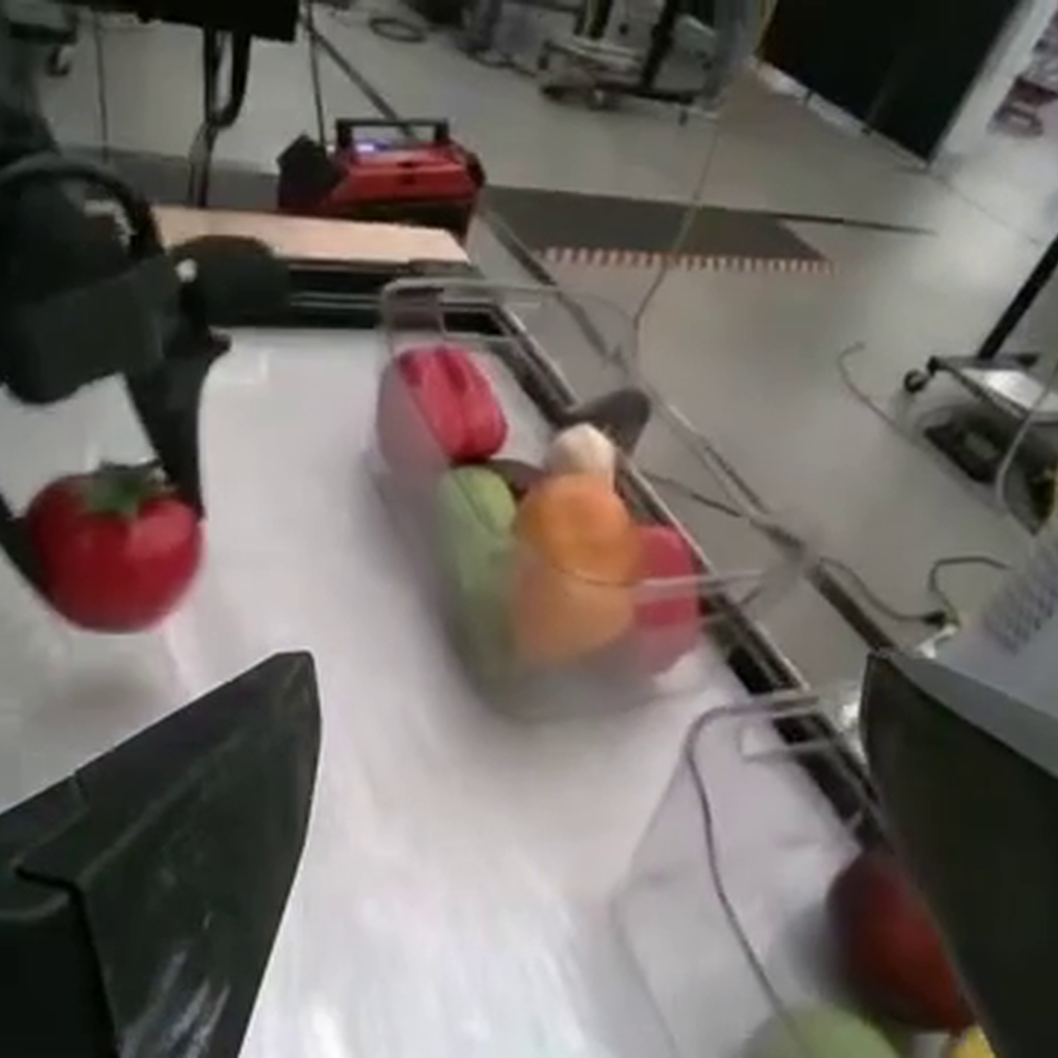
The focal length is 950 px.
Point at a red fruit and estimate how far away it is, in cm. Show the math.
Position in the image: (116, 530)
Edge pixels: (39, 567), (199, 529)
Size in pixels = √((199 − 39)² + (567 − 529)²) = 164 px
Actual size ≈ 6.2 cm
Distance = focal length × actual size ÷ size in pixels = 950 × 6.2 ÷ 164 = 35.9 cm
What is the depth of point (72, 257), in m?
0.288
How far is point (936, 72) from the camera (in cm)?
563.0
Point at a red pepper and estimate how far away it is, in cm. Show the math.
Position in the image: (442, 424)
Edge pixels: (377, 422), (491, 392)
Size in pixels = √((491 − 377)² + (422 − 392)²) = 118 px
Actual size ≈ 6.9 cm
Distance = focal length × actual size ÷ size in pixels = 950 × 6.9 ÷ 118 = 55.6 cm
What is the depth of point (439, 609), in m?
0.515
